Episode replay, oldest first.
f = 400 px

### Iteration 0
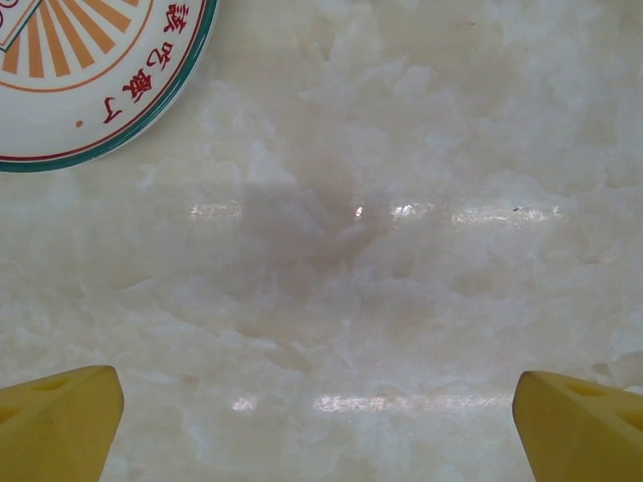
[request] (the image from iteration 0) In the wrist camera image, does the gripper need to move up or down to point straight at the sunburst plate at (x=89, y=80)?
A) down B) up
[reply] B) up

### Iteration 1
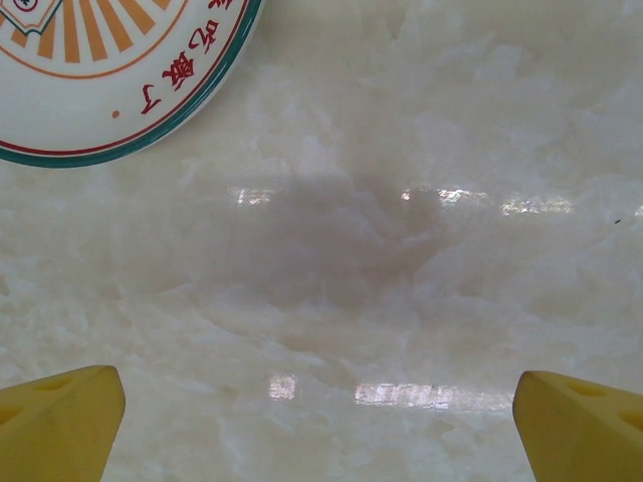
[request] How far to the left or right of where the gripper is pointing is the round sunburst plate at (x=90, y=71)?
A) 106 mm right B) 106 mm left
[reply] B) 106 mm left
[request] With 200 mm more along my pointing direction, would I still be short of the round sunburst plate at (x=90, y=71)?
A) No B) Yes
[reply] A) No
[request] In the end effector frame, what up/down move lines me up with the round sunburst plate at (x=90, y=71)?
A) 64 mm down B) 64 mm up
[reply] B) 64 mm up

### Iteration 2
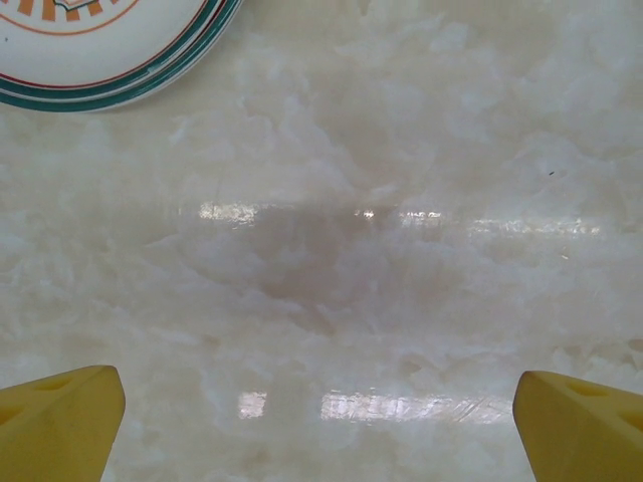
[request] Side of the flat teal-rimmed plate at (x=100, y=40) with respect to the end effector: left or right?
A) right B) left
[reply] B) left
